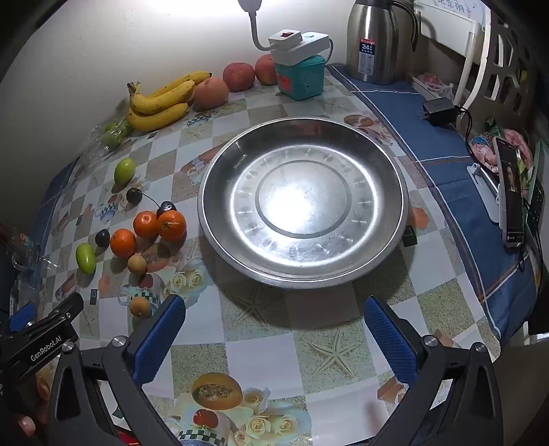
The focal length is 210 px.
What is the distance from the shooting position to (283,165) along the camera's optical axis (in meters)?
0.272

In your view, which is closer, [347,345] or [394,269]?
[347,345]

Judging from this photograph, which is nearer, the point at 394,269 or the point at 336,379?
the point at 336,379

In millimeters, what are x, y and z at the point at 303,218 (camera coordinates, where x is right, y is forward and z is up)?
(34, 235, 20)

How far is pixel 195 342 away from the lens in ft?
0.615

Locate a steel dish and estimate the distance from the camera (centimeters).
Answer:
[302, 202], 24.4 centimeters

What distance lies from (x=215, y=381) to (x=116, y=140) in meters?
0.545

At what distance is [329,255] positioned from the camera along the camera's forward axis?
21.1cm

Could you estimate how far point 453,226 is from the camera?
0.199 m

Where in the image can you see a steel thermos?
[374, 41]

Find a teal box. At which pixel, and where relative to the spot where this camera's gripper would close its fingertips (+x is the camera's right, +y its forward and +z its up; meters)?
[302,77], offset (0.051, 0.167, 0.320)

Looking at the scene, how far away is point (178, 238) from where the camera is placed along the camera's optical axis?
0.234m

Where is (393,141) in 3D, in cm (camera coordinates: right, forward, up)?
(19.0, 27.0, 14.9)

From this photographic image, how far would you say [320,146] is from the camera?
0.902 ft

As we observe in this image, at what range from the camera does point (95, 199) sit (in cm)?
31.9

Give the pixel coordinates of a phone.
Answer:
(513, 192)

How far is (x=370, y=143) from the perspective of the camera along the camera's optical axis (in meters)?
0.234

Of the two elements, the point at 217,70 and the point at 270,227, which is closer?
the point at 270,227

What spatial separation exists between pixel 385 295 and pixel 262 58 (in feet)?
1.661

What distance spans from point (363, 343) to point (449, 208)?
212 millimetres

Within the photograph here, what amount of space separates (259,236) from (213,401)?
18.3cm
